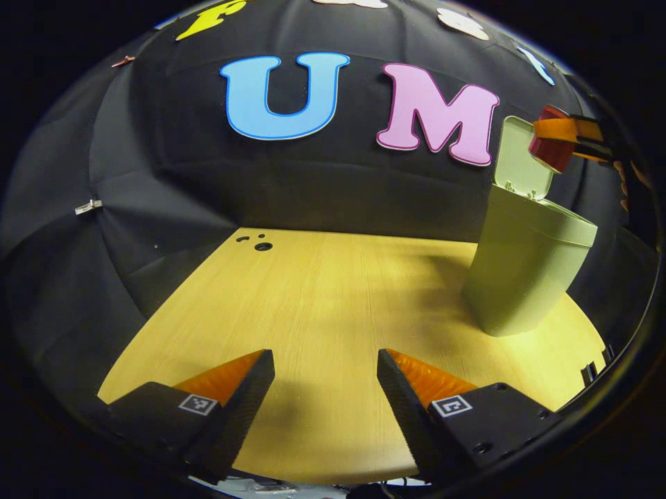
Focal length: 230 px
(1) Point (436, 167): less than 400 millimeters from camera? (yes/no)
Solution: no
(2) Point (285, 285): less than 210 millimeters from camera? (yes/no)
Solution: no
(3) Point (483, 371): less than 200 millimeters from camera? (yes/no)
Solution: no
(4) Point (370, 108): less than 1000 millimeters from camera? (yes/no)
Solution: yes
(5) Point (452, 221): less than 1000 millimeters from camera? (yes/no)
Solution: yes
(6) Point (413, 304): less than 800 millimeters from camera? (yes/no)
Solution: yes
